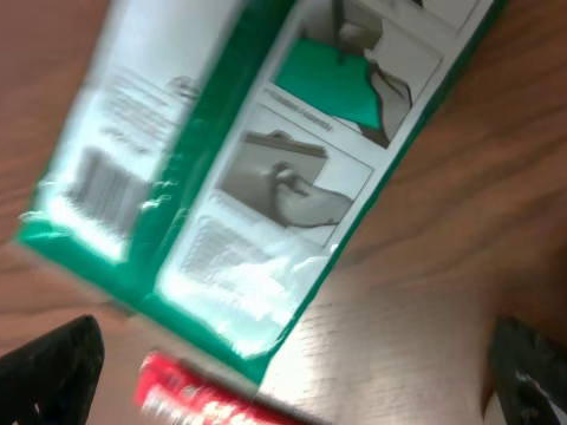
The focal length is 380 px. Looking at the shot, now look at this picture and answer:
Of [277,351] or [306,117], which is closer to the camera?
[306,117]

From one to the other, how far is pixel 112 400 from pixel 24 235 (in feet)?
0.342

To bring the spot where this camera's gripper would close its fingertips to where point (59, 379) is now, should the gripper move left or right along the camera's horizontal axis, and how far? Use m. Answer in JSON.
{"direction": "left", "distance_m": 0.047}

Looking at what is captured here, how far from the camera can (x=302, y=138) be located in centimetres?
15.0

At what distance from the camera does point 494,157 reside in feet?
0.507

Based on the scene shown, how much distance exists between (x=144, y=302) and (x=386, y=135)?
13.4 cm

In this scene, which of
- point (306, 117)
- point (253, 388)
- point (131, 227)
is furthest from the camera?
point (253, 388)

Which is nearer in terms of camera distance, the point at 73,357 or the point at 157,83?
the point at 73,357

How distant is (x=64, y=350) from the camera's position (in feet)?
0.265

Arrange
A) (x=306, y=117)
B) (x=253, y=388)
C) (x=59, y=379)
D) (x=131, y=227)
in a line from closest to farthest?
1. (x=59, y=379)
2. (x=306, y=117)
3. (x=131, y=227)
4. (x=253, y=388)

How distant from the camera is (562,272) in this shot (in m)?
0.161

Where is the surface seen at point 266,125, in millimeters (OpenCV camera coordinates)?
(-7, -34, 150)

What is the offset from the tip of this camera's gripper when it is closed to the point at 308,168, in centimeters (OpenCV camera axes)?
(0.9, -5.2, 5.8)

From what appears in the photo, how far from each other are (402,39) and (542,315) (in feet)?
0.439

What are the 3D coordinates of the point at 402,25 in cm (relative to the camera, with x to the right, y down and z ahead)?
(4.3, -6.8, 13.6)

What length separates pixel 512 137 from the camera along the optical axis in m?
0.152

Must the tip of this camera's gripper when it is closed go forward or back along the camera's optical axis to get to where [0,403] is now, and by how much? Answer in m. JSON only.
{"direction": "back", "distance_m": 0.030}

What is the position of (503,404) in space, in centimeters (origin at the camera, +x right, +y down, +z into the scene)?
(5.1, 4.5, 8.8)

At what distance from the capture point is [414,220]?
166 mm

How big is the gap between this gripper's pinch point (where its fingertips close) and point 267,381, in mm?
117

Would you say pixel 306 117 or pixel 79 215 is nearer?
pixel 306 117

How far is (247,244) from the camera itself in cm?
16.5

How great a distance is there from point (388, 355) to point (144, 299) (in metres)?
0.120

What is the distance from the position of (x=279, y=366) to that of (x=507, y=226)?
12.6 cm

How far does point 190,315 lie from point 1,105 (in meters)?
0.137

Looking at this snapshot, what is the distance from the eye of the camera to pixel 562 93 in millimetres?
145

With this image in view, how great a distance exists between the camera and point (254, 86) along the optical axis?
14.8 cm
